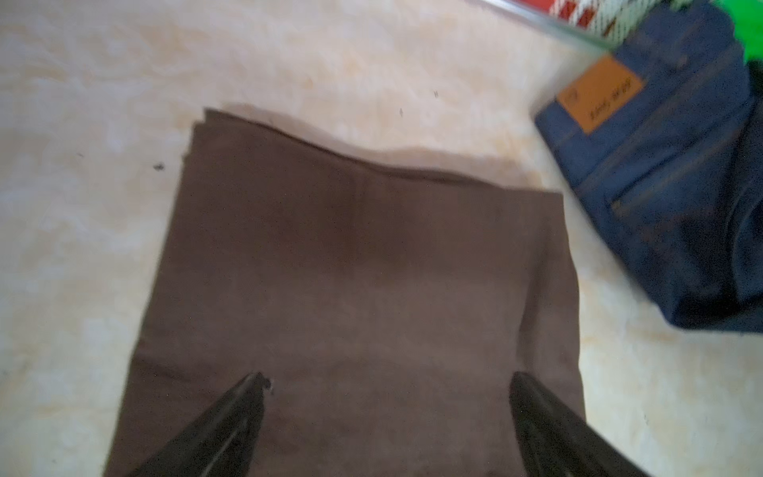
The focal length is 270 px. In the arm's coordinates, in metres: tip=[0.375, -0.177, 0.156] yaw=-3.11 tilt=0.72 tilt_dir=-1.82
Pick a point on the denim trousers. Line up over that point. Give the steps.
Denim trousers: pixel (669, 186)
Spot straight below the gripper: (355, 347)
Error right in the picture ≈ 0.311 m
Error up in the picture ≈ 0.129 m
Picture right, in the arm's axes = (cos(yaw), sin(yaw)) = (cos(-3.11), sin(-3.11)) = (-1.000, -0.032)
Picture up, in the arm's axes = (-sin(yaw), cos(yaw)) = (0.032, -1.000)
Move = error right · picture right + error up · picture up = 0.311 · (-1.000, -0.032) + 0.129 · (0.032, -1.000) = (-0.307, -0.139) m
New position = tip + move = (0.375, -0.177) + (-0.307, -0.139) = (0.068, -0.316) m
Length of the move = √((-0.307)² + (-0.139)²) = 0.337 m
Already lined up (within 0.02 m)? 0.337 ≥ 0.02, so no
